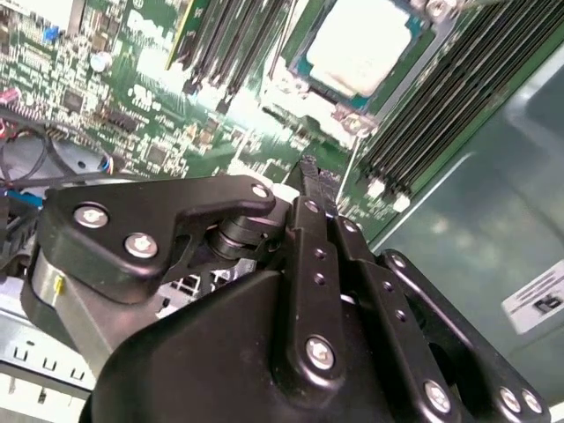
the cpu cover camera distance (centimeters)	20.3
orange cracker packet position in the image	no orange cracker packet in view
